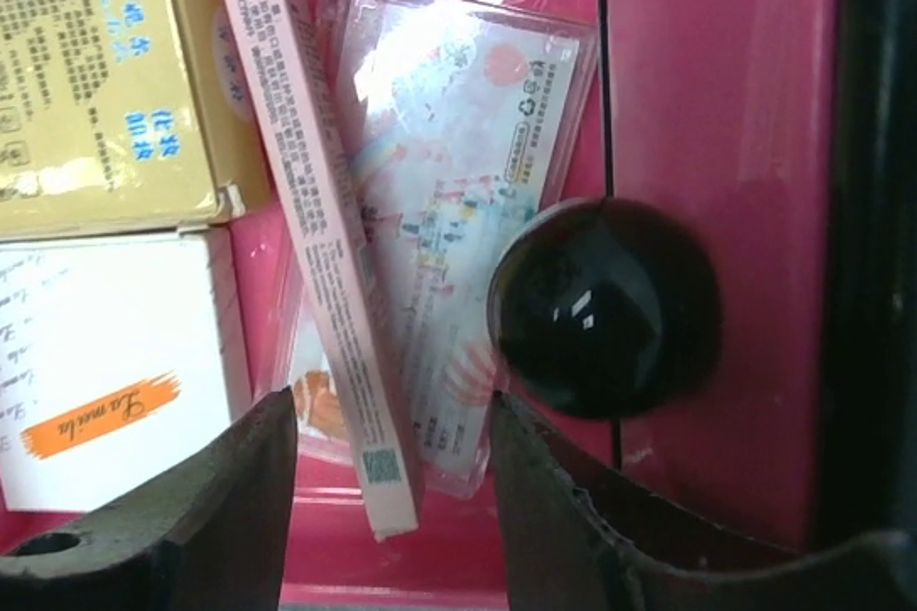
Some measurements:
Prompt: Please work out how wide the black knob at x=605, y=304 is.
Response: 0.030 metres.

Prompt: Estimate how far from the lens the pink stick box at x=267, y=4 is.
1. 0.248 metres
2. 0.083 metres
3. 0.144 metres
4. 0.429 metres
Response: 3

